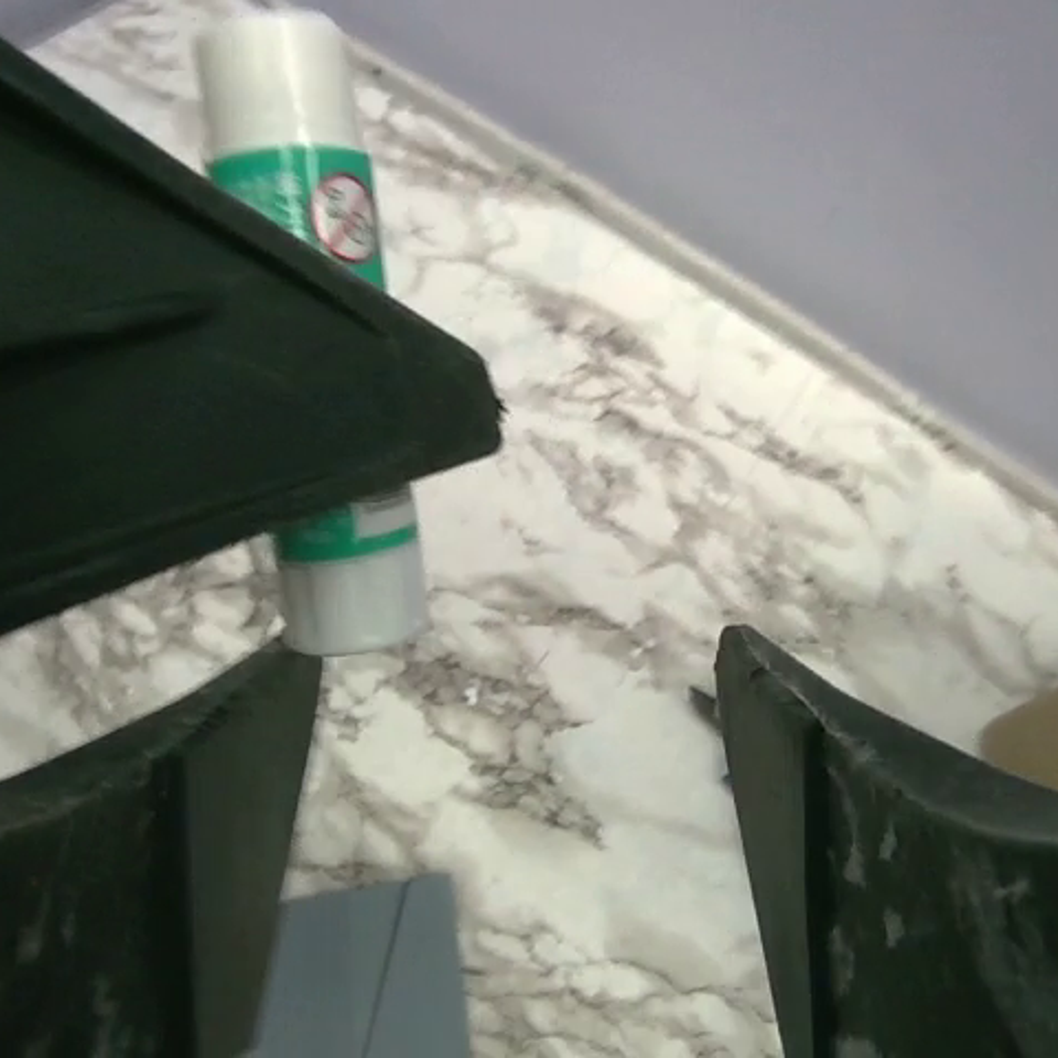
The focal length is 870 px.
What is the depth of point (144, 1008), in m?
0.084
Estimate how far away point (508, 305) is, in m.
0.521
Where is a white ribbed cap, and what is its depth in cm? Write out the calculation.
Location: (272, 67)
Opposite edges: (199, 87), (351, 77)
Span in pixels = √((351 - 199)² + (87 - 77)²) = 152 px
Physical span ≈ 1.7 cm
Distance from the camera = focal length × physical span / span in pixels = 870 × 1.7 / 152 = 9.7 cm
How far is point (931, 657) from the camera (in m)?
0.473
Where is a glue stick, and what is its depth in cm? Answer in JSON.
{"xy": [287, 153], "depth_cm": 9.5}
